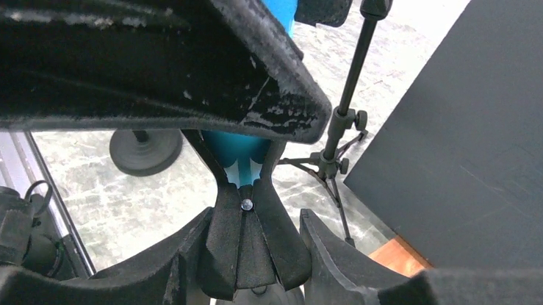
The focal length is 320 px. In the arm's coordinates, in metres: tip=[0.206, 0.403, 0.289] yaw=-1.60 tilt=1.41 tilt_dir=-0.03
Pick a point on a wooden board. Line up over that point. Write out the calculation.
Wooden board: pixel (396, 255)
Going straight down, the gripper lands at: (258, 215)
Error right in the picture ≈ 0.163 m
Error up in the picture ≈ 0.061 m, after correcting for the viewing angle (in raw pixels, the point is below the landing spot)
Picture right, in the arm's axes = (cos(yaw), sin(yaw)) = (cos(-1.60), sin(-1.60)) = (-0.029, -1.000)
Picture up, in the arm's axes = (-sin(yaw), cos(yaw)) = (1.000, -0.029)
Move = error right × picture right + error up × picture up = 0.163 × (-0.029, -1.000) + 0.061 × (1.000, -0.029) = (0.056, -0.165) m
New position = tip + move = (0.206, 0.403) + (0.056, -0.165) = (0.262, 0.238) m
Length of the move = √(0.056² + (-0.165)²) = 0.174 m
Lined up already (within 0.02 m)? 0.174 ≥ 0.02, so no
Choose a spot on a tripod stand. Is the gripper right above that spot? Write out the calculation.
Tripod stand: pixel (326, 159)
Going straight down, the gripper lands at: (258, 215)
Error right in the picture ≈ 0.074 m
Error up in the picture ≈ 0.166 m
Picture right, in the arm's axes = (cos(yaw), sin(yaw)) = (cos(-1.60), sin(-1.60)) = (-0.029, -1.000)
Picture up, in the arm's axes = (-sin(yaw), cos(yaw)) = (1.000, -0.029)
Move = error right × picture right + error up × picture up = 0.074 × (-0.029, -1.000) + 0.166 × (1.000, -0.029) = (0.164, -0.079) m
New position = tip + move = (0.206, 0.403) + (0.164, -0.079) = (0.370, 0.324) m
Length of the move = √(0.164² + (-0.079)²) = 0.182 m
Lined up (within 0.02 m)? 0.182 ≥ 0.02, so no
